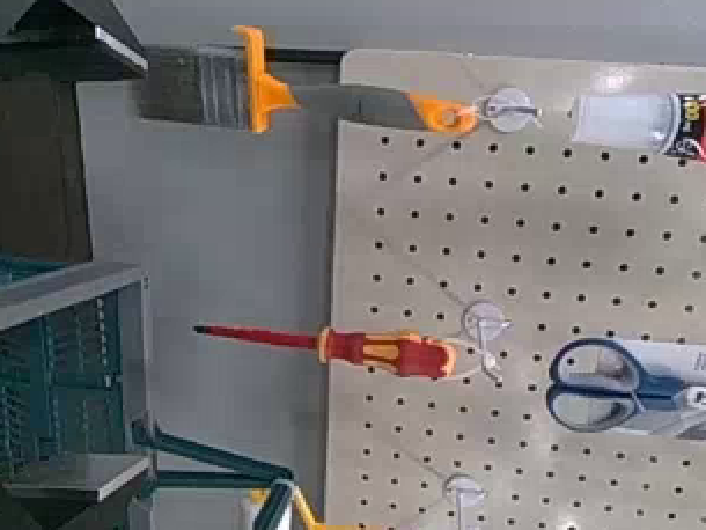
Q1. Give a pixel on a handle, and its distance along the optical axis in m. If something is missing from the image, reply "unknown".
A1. [202, 452], 0.376 metres

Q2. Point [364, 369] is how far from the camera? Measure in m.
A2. I'd say 0.457 metres.

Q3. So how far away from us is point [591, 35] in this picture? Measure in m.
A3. Somewhere near 0.395 metres.

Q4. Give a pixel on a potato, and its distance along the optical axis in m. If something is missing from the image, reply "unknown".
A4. unknown

